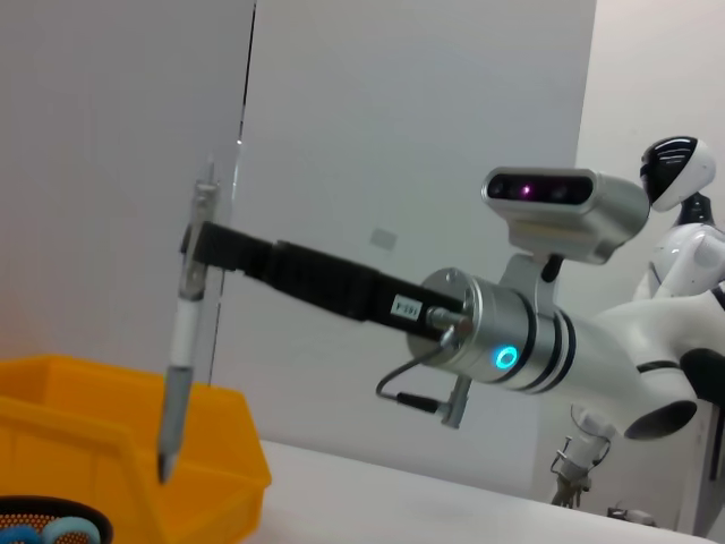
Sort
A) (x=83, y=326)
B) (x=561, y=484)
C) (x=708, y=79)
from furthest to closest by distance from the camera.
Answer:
(x=708, y=79), (x=561, y=484), (x=83, y=326)

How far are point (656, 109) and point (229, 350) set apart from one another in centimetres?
185.4

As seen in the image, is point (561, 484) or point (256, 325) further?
point (561, 484)

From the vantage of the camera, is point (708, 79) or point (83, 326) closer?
point (83, 326)

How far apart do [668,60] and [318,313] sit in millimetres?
1858

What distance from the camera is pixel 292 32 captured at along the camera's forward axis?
0.832 metres

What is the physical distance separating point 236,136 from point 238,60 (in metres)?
0.089

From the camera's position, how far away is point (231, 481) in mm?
525

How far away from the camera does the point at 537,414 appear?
772mm

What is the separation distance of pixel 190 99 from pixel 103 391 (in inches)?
13.26

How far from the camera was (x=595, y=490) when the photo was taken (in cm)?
237.8

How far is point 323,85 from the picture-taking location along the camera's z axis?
2.710 feet

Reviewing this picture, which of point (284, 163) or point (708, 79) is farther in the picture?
point (708, 79)

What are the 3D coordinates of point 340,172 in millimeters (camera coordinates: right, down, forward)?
(-18, -122, 824)

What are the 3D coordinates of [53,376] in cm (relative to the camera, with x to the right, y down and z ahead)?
(-25.1, 8.5, 58.0)

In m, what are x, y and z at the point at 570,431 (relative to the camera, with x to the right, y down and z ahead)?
(0.598, 0.434, 1.933)

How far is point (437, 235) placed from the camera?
0.798 metres

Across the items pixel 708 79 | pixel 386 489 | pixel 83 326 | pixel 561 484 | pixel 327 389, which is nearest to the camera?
pixel 83 326

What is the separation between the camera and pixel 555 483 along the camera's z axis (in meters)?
1.954

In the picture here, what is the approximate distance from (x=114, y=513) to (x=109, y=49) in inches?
15.72

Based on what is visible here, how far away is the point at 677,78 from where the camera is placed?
2191 millimetres

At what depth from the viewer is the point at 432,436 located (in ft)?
2.628

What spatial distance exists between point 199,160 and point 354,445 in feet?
1.240
